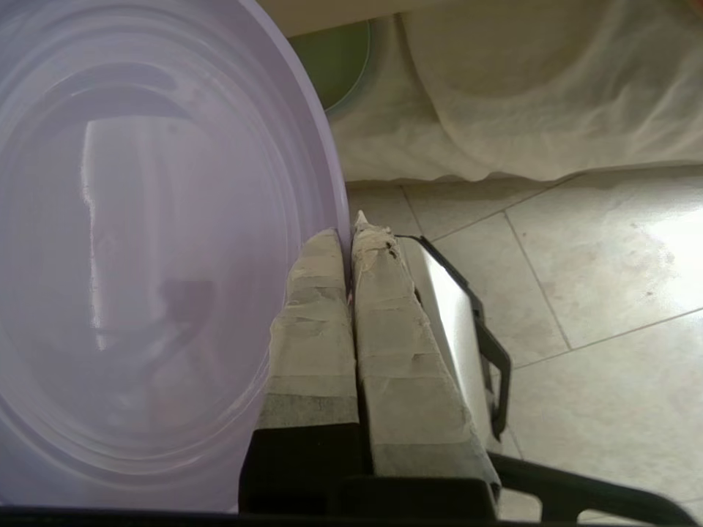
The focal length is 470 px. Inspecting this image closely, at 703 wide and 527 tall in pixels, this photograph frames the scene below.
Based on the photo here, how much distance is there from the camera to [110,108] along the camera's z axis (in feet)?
0.53

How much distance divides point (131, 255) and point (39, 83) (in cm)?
7.0

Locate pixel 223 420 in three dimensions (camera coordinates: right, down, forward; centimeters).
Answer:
(-4.7, 5.8, 16.9)

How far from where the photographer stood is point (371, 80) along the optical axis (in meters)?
0.66

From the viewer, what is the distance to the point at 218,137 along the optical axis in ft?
0.52

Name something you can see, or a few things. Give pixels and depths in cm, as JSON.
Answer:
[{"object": "pale lilac plate", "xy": [93, 257], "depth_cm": 17.6}]

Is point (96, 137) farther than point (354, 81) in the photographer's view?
No

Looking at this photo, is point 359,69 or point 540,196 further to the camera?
point 540,196

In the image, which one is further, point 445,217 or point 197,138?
point 445,217

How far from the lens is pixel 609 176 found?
39.13 inches

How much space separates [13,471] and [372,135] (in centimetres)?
60.3

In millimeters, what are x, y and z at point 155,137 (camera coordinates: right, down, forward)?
(-71, -46, 163)

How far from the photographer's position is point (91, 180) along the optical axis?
0.562ft

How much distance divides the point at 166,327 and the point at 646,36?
2.026 feet

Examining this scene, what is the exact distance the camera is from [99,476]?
0.17 meters

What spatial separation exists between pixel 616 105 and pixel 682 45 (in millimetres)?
80

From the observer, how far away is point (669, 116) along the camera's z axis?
579 millimetres

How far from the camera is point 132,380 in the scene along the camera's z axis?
0.578 feet
